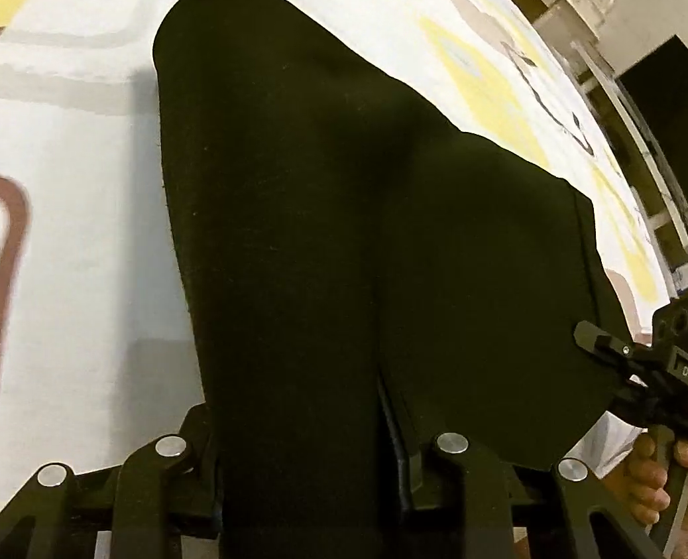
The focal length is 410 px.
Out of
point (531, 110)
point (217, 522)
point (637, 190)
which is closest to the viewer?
point (217, 522)

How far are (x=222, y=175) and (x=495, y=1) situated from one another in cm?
117.7

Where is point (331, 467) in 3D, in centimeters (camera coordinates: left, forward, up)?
(0.2, 7.7, -3.9)

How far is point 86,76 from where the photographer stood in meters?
0.147

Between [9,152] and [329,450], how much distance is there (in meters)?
0.159

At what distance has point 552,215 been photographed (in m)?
0.243

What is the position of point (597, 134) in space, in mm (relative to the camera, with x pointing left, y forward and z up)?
(-652, 842, 356)

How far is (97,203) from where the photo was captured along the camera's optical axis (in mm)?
133

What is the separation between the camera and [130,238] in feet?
0.450

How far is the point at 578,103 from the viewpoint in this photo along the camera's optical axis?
87.8 cm

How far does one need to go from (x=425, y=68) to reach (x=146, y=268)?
12.98 inches

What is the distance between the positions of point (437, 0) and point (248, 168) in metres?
0.613

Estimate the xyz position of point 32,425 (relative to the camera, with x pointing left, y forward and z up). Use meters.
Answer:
(0.095, 0.093, -0.047)

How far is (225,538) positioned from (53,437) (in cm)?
7.2

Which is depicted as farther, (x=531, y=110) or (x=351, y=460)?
(x=531, y=110)

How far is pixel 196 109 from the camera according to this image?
0.110m

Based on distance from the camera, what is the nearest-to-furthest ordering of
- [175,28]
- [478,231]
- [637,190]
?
[175,28] → [478,231] → [637,190]

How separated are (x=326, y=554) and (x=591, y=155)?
829 millimetres

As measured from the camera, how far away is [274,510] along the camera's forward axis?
0.070 m

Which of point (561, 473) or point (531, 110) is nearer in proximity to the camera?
point (561, 473)

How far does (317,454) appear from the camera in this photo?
78mm

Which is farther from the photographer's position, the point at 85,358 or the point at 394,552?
the point at 85,358

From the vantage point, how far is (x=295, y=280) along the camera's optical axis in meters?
0.094
